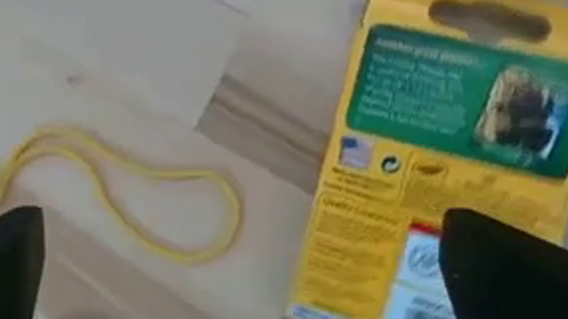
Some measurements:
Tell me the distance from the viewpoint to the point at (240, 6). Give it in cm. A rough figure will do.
Estimated at 22 centimetres.
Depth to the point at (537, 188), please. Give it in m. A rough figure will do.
Maybe 0.19 metres.
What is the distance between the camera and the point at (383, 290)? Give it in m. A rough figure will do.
The point at (383, 290) sits about 0.20 metres away.
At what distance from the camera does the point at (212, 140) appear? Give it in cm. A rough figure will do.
Somewhere near 22 centimetres.
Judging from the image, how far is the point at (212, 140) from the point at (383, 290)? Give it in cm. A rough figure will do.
Roughly 7 centimetres in a straight line.
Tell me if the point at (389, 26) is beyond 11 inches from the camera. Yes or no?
no
